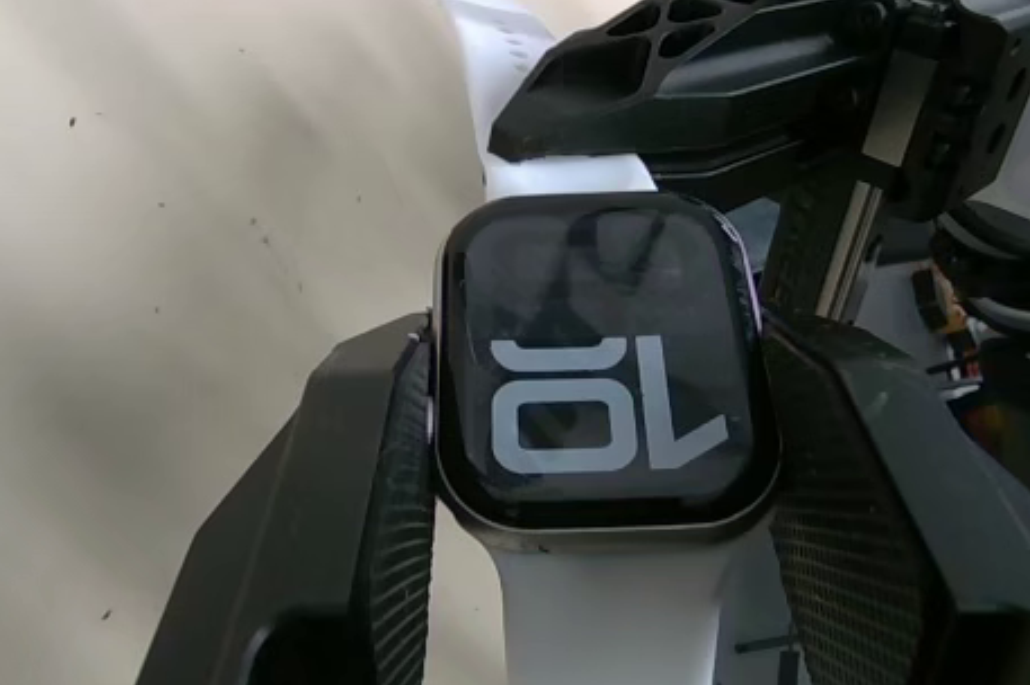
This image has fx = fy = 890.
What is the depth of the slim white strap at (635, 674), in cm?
9.2
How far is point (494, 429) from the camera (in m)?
0.084
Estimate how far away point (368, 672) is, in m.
0.061
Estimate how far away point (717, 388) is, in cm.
8.7
